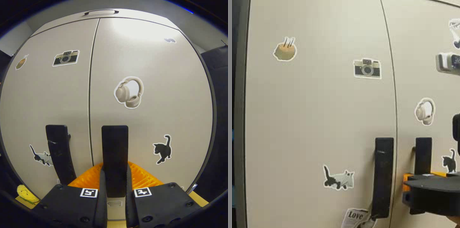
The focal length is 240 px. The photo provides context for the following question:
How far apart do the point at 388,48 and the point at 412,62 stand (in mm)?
53

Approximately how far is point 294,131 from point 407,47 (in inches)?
10.83

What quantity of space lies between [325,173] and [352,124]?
9.9cm

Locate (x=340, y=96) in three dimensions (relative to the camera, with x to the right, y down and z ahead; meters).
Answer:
(-0.008, -0.032, 0.391)

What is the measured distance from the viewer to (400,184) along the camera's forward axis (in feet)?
1.299

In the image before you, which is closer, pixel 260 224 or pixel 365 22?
pixel 260 224

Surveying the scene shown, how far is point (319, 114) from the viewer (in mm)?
379

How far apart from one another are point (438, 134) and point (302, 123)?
24.6 cm

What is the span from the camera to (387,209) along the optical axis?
352 mm

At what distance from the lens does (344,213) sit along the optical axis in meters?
0.372

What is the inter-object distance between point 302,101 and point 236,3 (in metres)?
0.679

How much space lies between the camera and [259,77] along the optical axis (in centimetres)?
36.3

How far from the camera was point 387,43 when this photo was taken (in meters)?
0.424

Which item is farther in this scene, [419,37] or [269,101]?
[419,37]

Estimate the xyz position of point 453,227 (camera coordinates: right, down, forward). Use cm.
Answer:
(24.5, 25.2, 41.6)

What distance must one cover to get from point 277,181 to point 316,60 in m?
0.234

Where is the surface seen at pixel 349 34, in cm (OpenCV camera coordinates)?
(1.3, -16.0, 41.0)

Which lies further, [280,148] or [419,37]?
[419,37]

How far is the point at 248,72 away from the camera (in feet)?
1.178

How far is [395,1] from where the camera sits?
0.446 m

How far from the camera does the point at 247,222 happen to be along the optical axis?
0.333 meters
